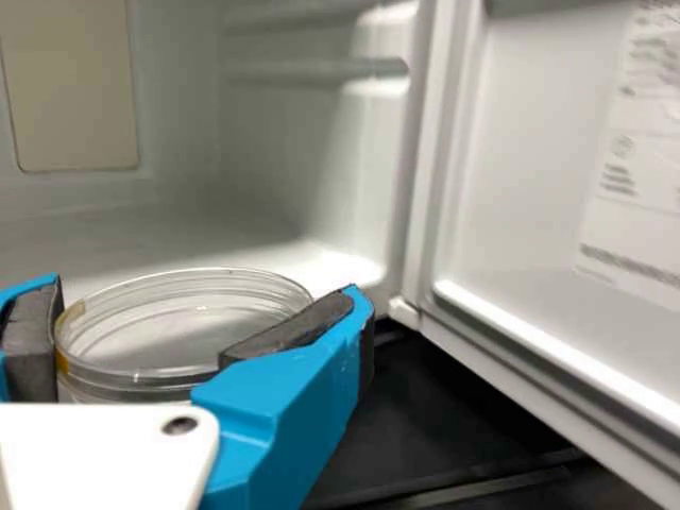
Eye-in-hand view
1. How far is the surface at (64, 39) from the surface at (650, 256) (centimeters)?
47
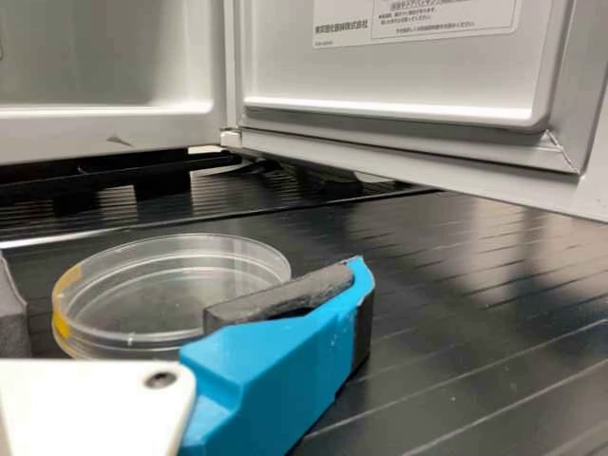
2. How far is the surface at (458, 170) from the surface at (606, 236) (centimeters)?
13
